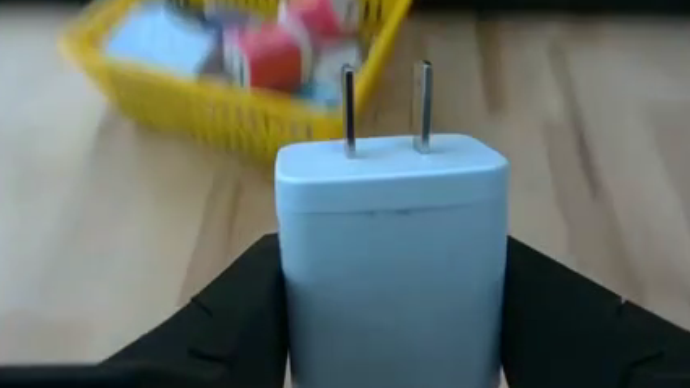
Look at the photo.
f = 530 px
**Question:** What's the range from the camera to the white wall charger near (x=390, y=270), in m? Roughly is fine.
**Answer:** 0.08

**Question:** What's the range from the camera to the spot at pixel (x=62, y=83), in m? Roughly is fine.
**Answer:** 0.31

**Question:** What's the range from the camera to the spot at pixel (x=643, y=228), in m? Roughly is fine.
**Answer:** 0.24

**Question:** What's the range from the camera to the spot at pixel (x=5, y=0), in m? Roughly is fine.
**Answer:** 0.36

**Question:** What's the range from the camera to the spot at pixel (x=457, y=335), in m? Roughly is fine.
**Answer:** 0.09

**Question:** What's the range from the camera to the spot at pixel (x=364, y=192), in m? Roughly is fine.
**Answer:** 0.08

